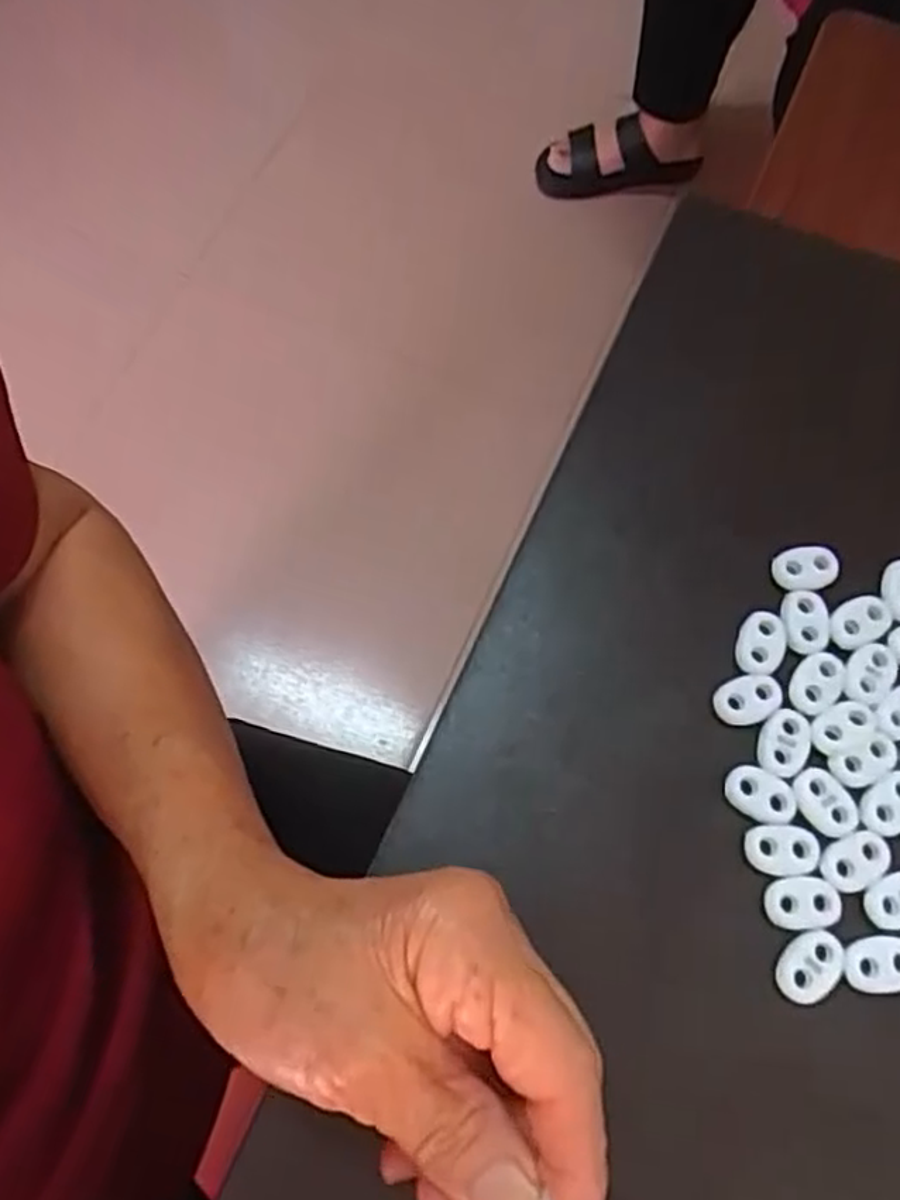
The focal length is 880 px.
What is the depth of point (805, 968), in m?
0.261
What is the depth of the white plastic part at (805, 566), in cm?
30.7
